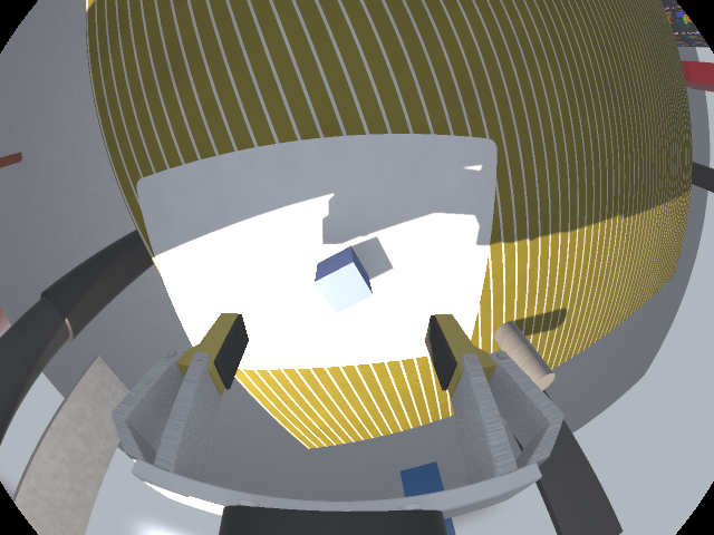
closer to viewer the cylinder near (523, 354) vs the cube near (343, 280) = the cube
camera-to-pixel (131, 353) distance = 45 in
distance from camera to pixel (493, 68) = 6 in
distant one of pixel (581, 285), pixel (128, 320) = pixel (128, 320)
